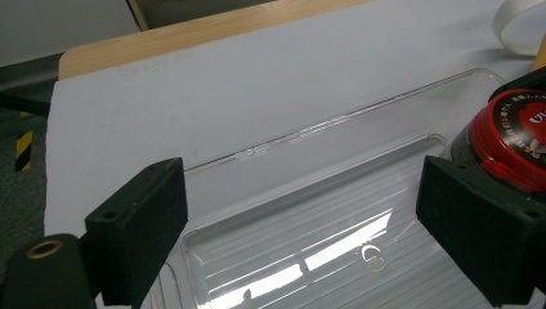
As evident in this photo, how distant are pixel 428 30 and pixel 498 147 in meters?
0.283

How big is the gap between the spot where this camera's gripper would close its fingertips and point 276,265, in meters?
0.115

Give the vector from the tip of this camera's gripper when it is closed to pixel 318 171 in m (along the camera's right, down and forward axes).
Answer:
(0.030, 0.008, 0.133)

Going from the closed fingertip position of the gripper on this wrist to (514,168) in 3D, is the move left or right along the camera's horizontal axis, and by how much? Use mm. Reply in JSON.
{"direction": "right", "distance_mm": 117}

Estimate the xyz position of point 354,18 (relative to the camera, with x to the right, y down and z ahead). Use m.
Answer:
(0.112, -0.187, 0.383)

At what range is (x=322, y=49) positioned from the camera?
34.6 cm

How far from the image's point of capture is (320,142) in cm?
26.5

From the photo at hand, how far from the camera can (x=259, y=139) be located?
26.8 cm

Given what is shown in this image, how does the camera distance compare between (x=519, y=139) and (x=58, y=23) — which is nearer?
(x=519, y=139)

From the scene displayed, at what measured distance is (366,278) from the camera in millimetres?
196

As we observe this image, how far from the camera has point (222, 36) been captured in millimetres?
395

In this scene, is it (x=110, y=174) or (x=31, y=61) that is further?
(x=31, y=61)

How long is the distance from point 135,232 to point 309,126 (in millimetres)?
225

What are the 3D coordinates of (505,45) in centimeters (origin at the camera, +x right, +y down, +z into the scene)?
(26.6, -12.5, 31.8)

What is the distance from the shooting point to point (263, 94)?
11.93 inches

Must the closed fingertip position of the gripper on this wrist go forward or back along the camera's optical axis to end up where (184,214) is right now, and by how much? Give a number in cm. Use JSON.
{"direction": "back", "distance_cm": 1.8}

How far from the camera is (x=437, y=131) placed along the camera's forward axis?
0.270 meters

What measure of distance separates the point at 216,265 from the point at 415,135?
21.3cm

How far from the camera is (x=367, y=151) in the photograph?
0.258 metres

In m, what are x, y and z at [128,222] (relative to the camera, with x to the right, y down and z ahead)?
(-0.033, 0.016, 0.064)

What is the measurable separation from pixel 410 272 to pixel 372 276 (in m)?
0.027

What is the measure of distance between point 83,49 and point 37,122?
1051 mm

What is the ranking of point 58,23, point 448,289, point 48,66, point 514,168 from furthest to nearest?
1. point 48,66
2. point 58,23
3. point 448,289
4. point 514,168

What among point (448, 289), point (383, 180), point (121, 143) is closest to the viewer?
point (448, 289)

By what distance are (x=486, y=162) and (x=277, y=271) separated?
0.148m

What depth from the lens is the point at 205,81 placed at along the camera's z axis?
0.316 meters
